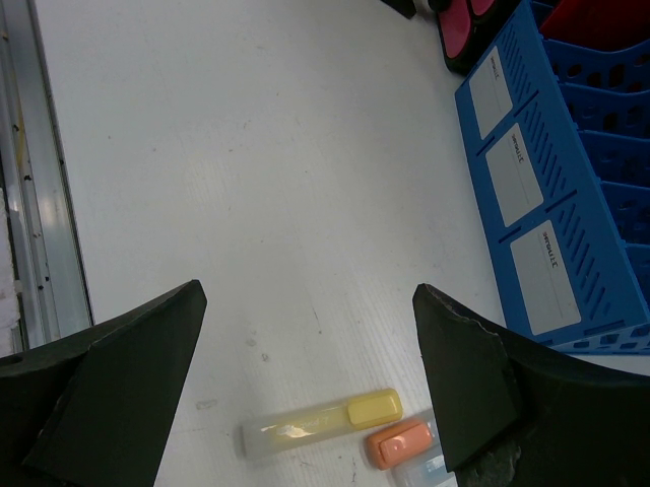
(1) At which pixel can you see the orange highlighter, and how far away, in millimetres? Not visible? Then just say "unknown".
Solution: column 398, row 442, 282mm
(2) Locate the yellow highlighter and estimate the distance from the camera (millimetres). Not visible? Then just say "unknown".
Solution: column 325, row 418, 284mm
